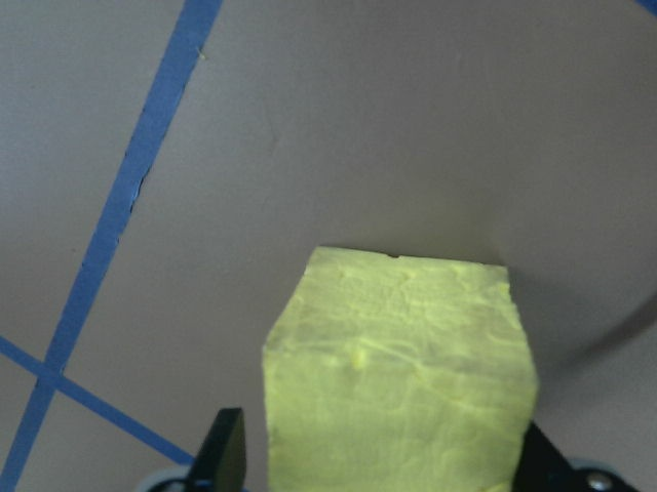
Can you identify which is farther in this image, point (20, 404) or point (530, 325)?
point (20, 404)

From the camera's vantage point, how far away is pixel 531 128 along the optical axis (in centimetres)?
13.2

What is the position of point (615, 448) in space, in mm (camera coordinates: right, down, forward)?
(100, 72, 168)

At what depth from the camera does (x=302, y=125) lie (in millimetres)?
145

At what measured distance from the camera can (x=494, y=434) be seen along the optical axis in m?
0.105

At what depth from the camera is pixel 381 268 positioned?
0.147m

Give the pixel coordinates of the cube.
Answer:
(400, 375)

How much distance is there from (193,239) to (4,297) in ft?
0.325

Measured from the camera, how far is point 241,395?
195 mm

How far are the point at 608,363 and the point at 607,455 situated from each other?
40 millimetres

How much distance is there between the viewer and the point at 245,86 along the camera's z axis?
0.144 meters

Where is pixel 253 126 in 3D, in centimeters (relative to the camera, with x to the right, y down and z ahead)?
(-2.5, -3.7, 14.9)

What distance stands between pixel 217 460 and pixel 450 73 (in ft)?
0.389

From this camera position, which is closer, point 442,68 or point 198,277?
point 442,68

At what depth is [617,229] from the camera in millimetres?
138

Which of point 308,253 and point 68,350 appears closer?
point 308,253

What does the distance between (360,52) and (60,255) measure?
139 mm

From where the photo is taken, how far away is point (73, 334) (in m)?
0.202
